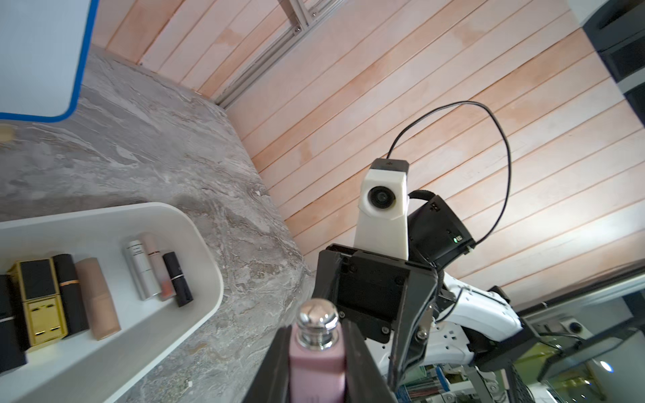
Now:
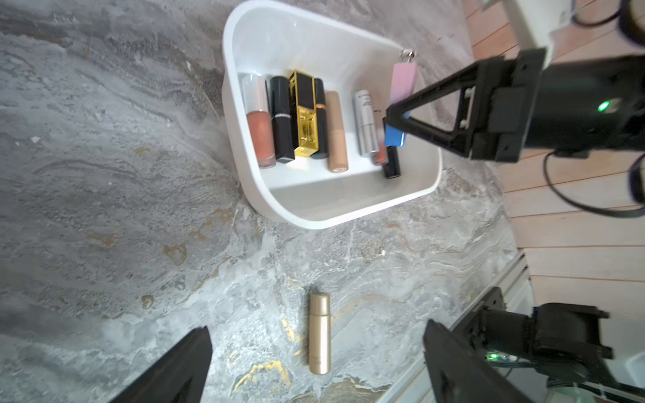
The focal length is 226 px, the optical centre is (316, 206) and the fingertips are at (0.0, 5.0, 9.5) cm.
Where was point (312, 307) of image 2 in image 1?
out of view
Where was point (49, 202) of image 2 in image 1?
out of view
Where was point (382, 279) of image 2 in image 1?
out of view
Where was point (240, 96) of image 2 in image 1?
out of view
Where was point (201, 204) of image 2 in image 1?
out of view
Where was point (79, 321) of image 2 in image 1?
out of view
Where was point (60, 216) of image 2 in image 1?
out of view
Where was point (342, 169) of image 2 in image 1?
[113, 332]
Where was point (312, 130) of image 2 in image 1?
[55, 315]
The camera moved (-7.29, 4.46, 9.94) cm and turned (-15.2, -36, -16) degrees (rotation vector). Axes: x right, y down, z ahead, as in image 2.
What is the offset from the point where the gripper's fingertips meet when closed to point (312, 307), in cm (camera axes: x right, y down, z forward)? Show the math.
Same point in image 1: out of view, so can't triangulate
Depth by eye ≈ 21.2 cm
Right of the camera ≈ -0.4 cm
Down from the camera ≈ 8.9 cm
Offset = (right, down, depth) - fingertips = (-0.4, 8.9, 21.2) - (0.0, 5.0, 9.5) = (-0.4, 3.9, 11.7) cm
Between the fingers? no
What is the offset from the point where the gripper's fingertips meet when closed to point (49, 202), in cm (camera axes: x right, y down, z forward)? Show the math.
Same point in image 1: out of view, so can't triangulate
Depth by eye ≈ 13.6 cm
Right of the camera = (x - centre x) · depth / focal length = (49 - 316) · 13.6 / 226 = -16.1 cm
Down from the camera = (y - centre y) · depth / focal length = (202 - 206) · 13.6 / 226 = -0.2 cm
Offset = (right, down, depth) - fingertips = (-16.1, -0.2, 13.6) - (0.0, 5.0, 9.5) = (-16.1, -5.2, 4.1) cm
Between the fingers? no
